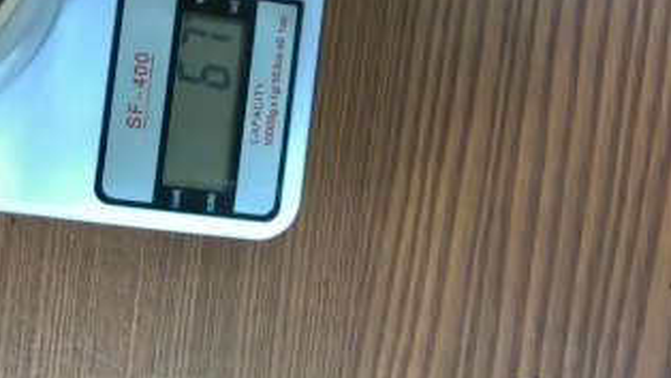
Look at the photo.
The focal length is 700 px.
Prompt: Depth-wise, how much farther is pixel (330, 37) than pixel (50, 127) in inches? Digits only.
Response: 1.6

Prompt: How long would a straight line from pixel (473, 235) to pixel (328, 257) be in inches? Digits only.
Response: 1.9

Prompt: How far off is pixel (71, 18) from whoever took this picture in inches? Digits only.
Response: 7.3

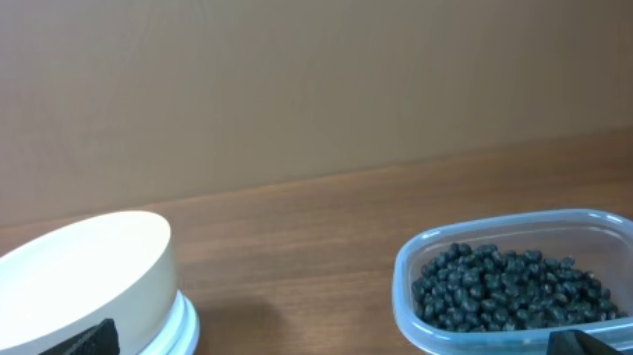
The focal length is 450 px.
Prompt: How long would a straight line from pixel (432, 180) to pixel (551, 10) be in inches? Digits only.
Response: 9.5

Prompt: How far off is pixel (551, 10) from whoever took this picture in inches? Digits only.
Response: 20.4

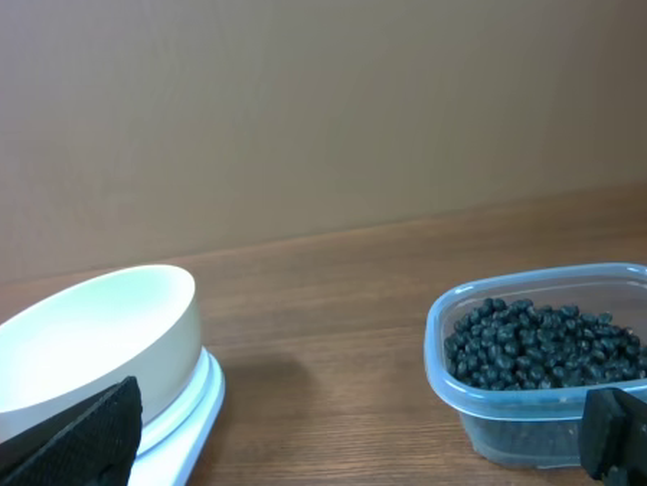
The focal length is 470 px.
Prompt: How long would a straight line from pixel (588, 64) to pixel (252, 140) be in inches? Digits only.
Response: 16.4

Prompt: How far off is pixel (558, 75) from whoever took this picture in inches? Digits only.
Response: 20.2

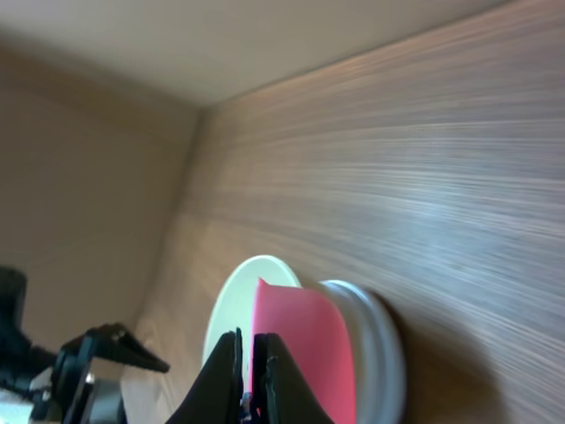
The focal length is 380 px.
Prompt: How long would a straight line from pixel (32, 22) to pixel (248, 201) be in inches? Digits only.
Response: 21.7

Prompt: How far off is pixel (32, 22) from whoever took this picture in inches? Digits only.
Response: 27.1

